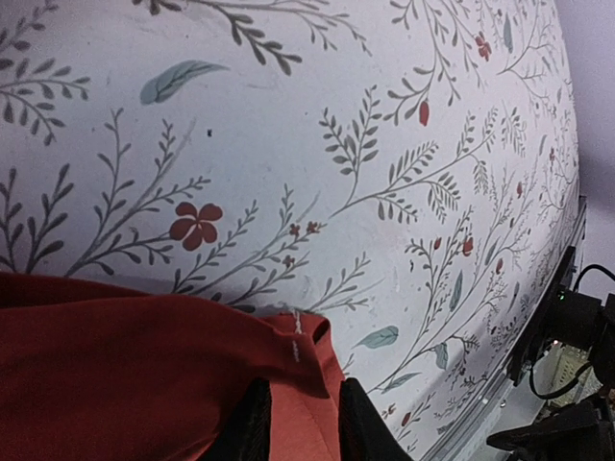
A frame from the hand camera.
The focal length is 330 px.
fingertips to the red fabric seen at (116, 374) under 8.9 centimeters? Answer in JSON.
Answer: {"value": true}
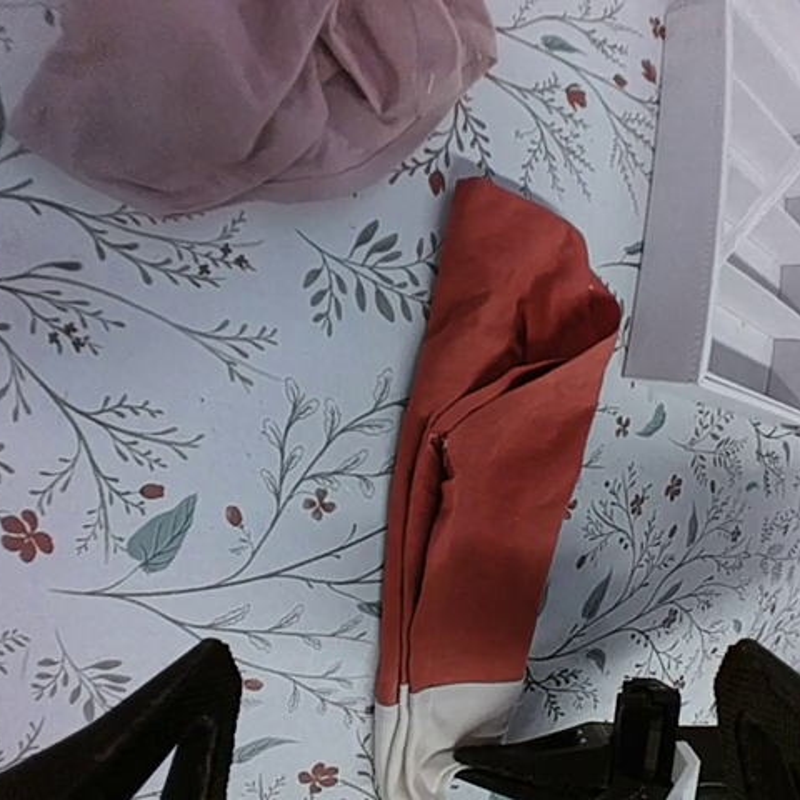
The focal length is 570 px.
fingertips to the fabric seen at (524, 320) under 20 centimeters? Answer in JSON.
Answer: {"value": true}
